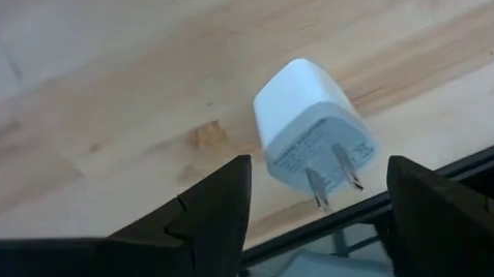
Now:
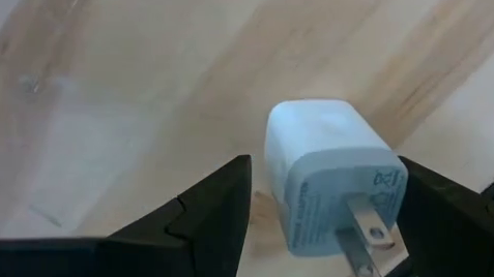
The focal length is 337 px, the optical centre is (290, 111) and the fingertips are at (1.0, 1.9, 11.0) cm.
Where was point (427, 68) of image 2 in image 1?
[392, 76]
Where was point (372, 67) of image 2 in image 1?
[355, 55]
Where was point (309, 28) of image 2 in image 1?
[323, 3]
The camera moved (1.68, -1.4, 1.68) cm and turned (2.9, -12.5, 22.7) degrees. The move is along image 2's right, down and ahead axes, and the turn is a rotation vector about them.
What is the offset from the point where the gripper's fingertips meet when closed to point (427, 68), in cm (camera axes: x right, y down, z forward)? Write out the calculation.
Match in image 1: (392, 76)
Lens distortion: small
Corrected for the turn = (392, 76) rotated by (-2.9, 12.5, -22.7) degrees = (455, 36)
Disparity in y = 36 - 68 = -32 px
Pixels from centre = 36 - 111 = -75 px
Depth = (focal length * move down - pixels from centre * move ahead) / disparity = (337 * (-1.4) - (-75) * 1.68) / (-32) = (-471.8 - (-126)) / (-32) = -345.8 / (-32) = 10.8 cm
Right of the camera = (x - centre x) * depth / focal length = (427 - 290) * 10.8 / 337 = 4.4 cm
Down from the camera = (y - centre y) * depth / focal length = (68 - 111) * 10.8 / 337 = -1.4 cm
From the fingertips = (right, down, depth) - fingertips = (4.4, -1.4, 10.8) - (1.0, 1.9, 11.0) = (3.4, -3.3, -0.2) cm
Between the fingers? no
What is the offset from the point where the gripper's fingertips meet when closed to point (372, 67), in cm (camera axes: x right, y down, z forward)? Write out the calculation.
Match in image 1: (355, 55)
Lens distortion: small
Corrected for the turn = (355, 55) rotated by (-2.9, 12.5, -22.7) degrees = (407, 33)
Disparity in x = 407 - 372 = 35 px
Pixels from centre = 407 - 290 = 117 px
Depth = (focal length * move right - pixels from centre * move ahead) / disparity = (337 * 1.68 - 117 * 1.68) / 35 = (566.16 - 196.56) / 35 = 369.6 / 35 = 10.6 cm
Right of the camera = (x - centre x) * depth / focal length = (372 - 290) * 10.6 / 337 = 2.6 cm
Down from the camera = (y - centre y) * depth / focal length = (67 - 111) * 10.6 / 337 = -1.4 cm
From the fingertips = (right, down, depth) - fingertips = (2.6, -1.4, 10.6) - (1.0, 1.9, 11.0) = (1.6, -3.3, -0.4) cm
Between the fingers? no
